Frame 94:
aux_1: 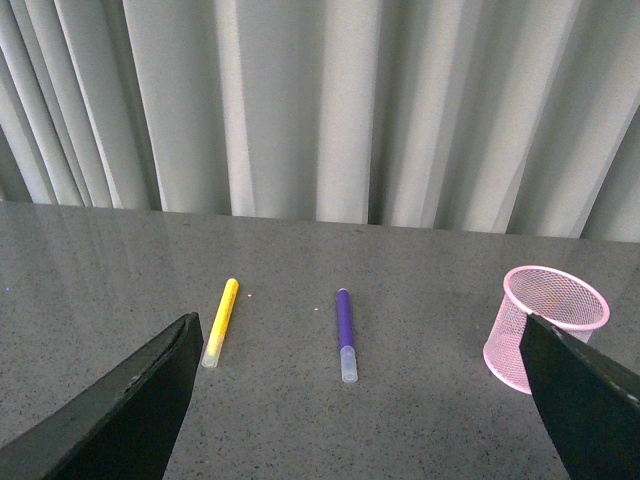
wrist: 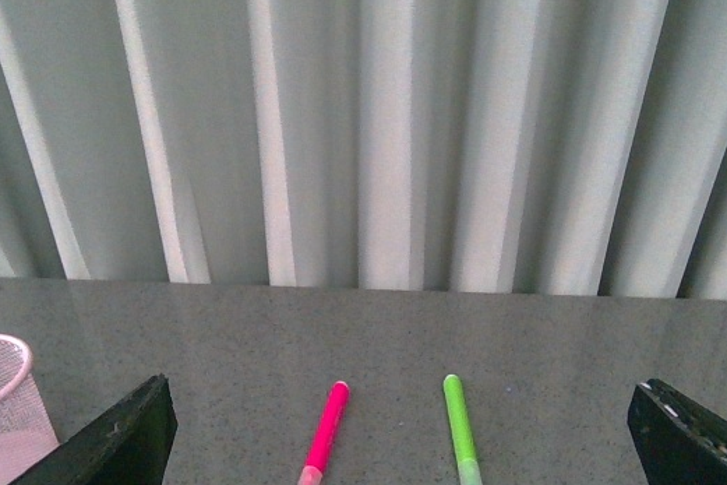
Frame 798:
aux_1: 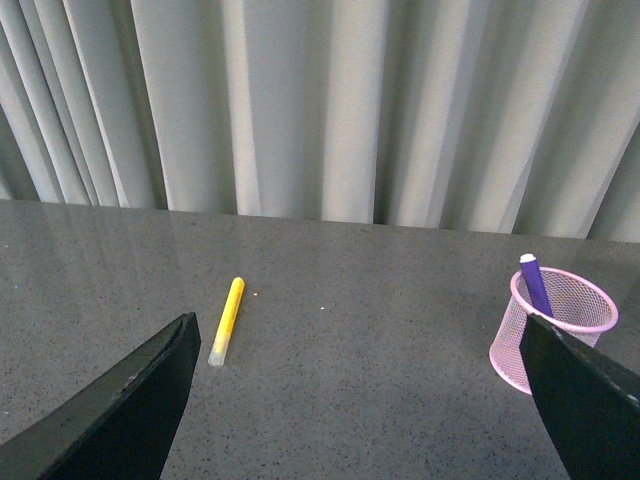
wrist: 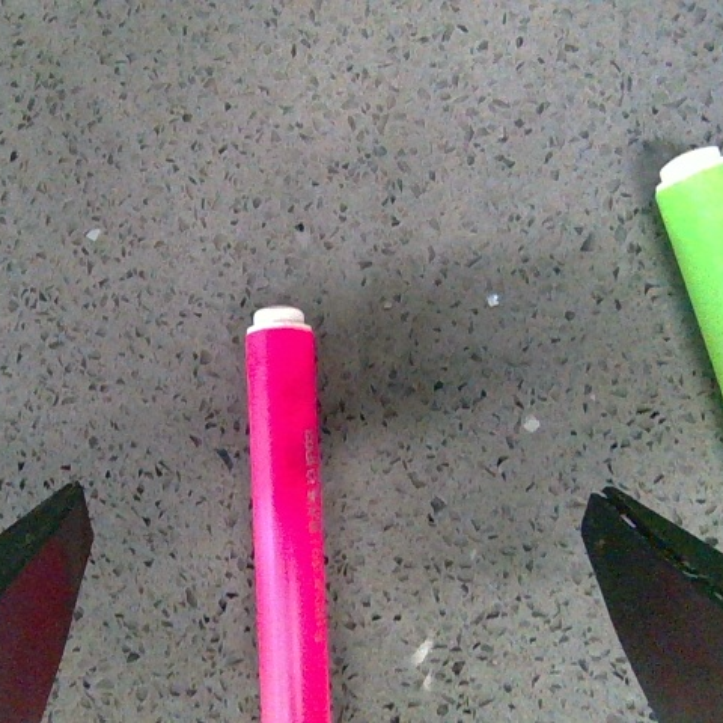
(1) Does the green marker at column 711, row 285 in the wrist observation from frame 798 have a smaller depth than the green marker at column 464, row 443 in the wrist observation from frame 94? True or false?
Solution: true
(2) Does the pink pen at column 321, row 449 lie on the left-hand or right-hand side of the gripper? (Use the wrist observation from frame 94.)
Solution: left
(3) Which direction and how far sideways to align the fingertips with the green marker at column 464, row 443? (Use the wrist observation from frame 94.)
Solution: 0.082 m to the right
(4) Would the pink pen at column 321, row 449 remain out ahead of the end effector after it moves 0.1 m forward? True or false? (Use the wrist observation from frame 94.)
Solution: true
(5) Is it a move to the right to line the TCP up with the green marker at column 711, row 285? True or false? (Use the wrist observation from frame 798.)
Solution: true
